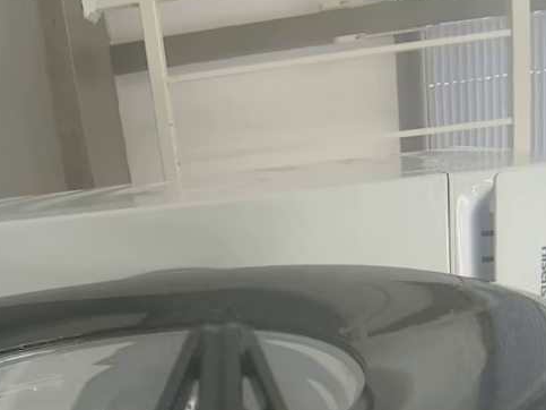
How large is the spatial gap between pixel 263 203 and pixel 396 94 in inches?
31.51

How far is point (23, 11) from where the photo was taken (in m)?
0.969

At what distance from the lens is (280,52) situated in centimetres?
116.2

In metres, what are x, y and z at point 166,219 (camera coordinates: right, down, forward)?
(-0.090, 0.014, 0.466)

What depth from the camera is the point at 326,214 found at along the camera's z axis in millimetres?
447

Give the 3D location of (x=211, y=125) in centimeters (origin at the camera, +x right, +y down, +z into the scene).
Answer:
(-13.1, -16.6, 119.5)

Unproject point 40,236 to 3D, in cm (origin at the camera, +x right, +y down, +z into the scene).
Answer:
(-20.8, 2.9, 47.8)

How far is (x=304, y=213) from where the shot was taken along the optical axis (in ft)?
1.473

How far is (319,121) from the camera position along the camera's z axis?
1.195 m

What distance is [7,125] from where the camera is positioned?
2.915 feet

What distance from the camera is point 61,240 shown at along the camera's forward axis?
1.567ft

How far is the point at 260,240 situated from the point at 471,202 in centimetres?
16.8

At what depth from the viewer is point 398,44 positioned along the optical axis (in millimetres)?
1155

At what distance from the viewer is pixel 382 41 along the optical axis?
1158 mm
